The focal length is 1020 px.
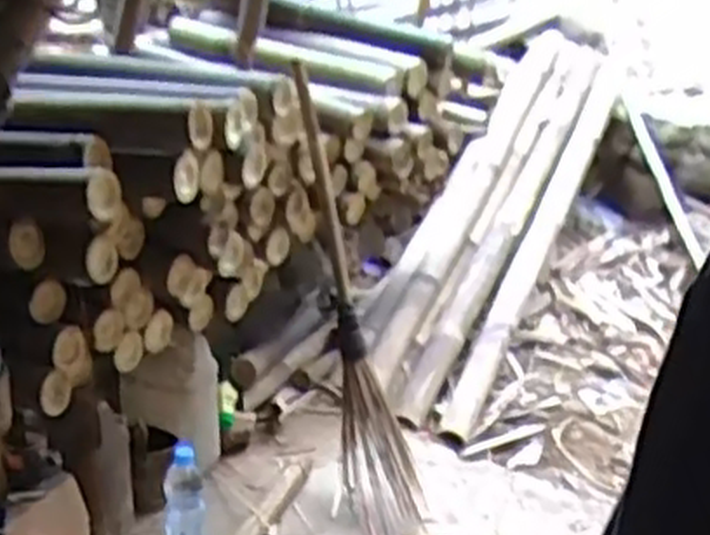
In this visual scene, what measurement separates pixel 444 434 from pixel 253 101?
0.892 metres

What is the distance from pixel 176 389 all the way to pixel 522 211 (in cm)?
100.0

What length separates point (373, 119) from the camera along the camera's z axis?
1879mm

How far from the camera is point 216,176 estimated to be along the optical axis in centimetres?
147.1

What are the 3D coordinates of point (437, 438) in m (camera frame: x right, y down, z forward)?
(0.166, 0.344, 2.057)

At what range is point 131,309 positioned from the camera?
1.547 m

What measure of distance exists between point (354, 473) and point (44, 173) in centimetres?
84.2

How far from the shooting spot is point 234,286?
1719mm

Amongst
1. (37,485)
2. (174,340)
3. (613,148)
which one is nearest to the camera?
(37,485)

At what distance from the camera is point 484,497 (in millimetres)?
1886

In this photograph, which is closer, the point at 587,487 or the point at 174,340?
the point at 174,340

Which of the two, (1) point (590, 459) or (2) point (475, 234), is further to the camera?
(2) point (475, 234)

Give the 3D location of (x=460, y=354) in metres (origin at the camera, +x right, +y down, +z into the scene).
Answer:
(0.223, 0.186, 2.188)

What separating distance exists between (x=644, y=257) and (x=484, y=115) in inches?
21.48

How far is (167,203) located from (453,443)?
3.012 ft

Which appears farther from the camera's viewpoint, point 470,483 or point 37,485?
point 470,483

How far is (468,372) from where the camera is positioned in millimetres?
2163

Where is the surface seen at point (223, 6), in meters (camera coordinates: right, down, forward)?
(-0.291, -0.575, 2.253)

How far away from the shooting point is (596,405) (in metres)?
2.214

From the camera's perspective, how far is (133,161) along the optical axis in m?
1.373

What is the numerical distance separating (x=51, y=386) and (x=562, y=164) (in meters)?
1.488

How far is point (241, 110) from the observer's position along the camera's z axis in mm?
1407

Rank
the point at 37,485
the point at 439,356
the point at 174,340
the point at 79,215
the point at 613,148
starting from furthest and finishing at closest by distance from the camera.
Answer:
the point at 613,148
the point at 439,356
the point at 174,340
the point at 37,485
the point at 79,215
